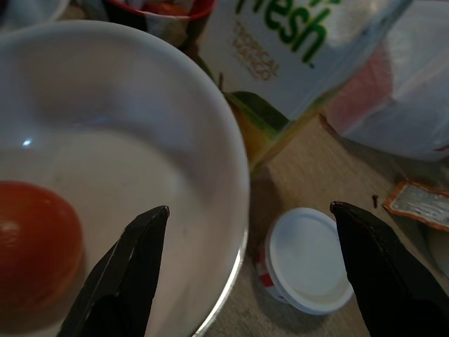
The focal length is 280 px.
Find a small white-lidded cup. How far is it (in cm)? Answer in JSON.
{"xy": [309, 258], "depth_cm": 19.4}
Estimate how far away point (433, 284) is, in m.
0.07
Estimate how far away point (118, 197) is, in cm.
16.4
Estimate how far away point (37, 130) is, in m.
0.17
